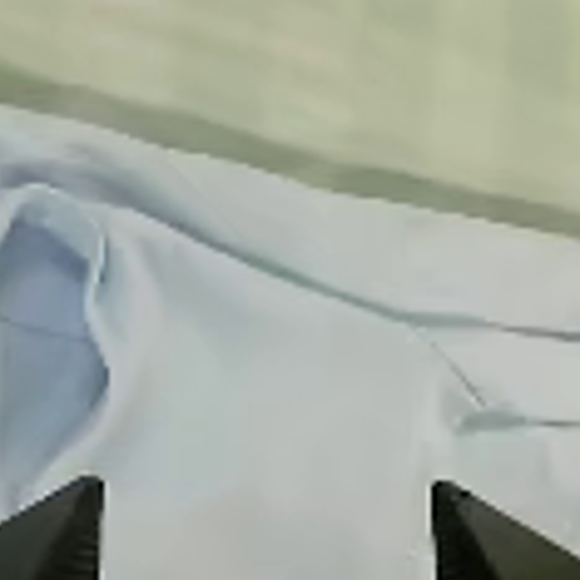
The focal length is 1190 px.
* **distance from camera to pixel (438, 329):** 46.1 centimetres
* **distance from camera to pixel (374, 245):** 44.2 centimetres
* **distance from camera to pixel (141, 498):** 38.1 centimetres
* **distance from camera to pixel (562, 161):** 50.4 centimetres
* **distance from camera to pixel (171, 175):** 39.0 centimetres
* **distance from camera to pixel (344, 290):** 43.4 centimetres
